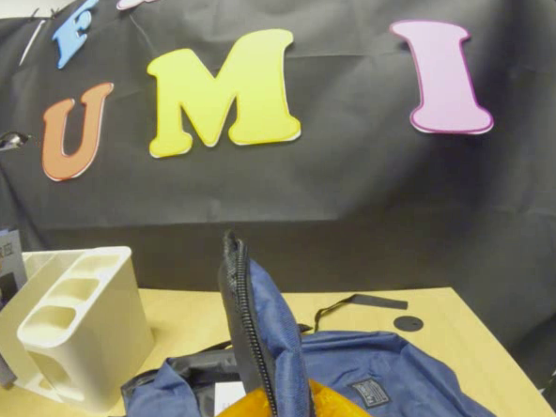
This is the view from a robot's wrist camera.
Prompt: Would you say the black cloth wall at pixel (538, 218) sits under 100 centimeters away from the camera?
Response: Yes

Prompt: Would you say the light wooden bench at pixel (444, 319) sits under 72 centimeters away from the camera?
Response: Yes

Prompt: Would you say the point at (98, 152) sits under 45 centimeters away from the camera?
Response: No

